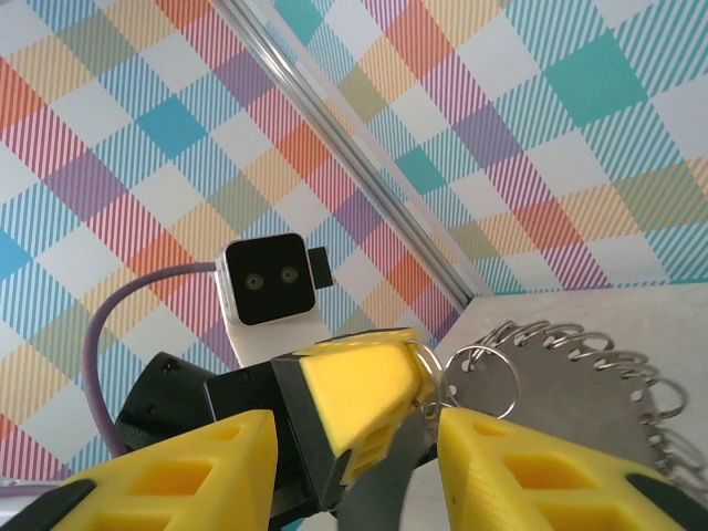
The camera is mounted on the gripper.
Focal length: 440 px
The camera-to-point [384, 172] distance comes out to 89 centimetres.
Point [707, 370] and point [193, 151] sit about 80 centimetres from each other.
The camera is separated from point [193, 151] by 78 centimetres.
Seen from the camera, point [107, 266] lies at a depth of 70 centimetres.
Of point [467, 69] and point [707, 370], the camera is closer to point [707, 370].
